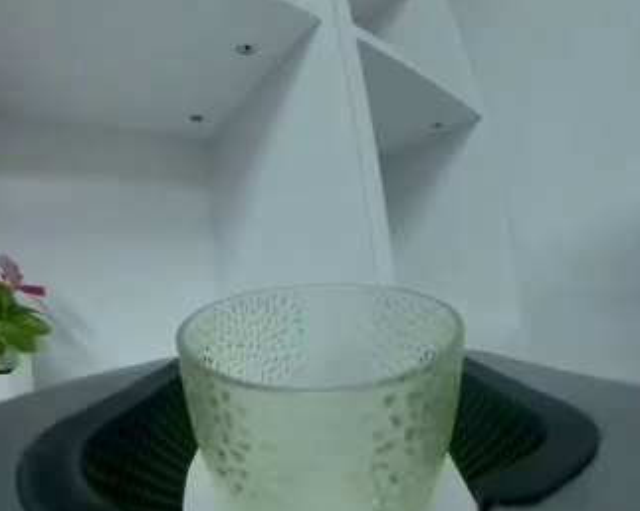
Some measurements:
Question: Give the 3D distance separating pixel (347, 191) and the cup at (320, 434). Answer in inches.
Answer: roughly 5.4 inches

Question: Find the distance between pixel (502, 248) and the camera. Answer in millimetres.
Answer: roughly 364 millimetres

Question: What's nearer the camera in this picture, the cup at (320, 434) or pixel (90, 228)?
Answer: the cup at (320, 434)

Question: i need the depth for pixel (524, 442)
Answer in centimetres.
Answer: roughly 7.1 centimetres

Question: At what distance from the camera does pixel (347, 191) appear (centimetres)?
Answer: roughly 18.1 centimetres

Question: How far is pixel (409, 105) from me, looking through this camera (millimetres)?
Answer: roughly 316 millimetres

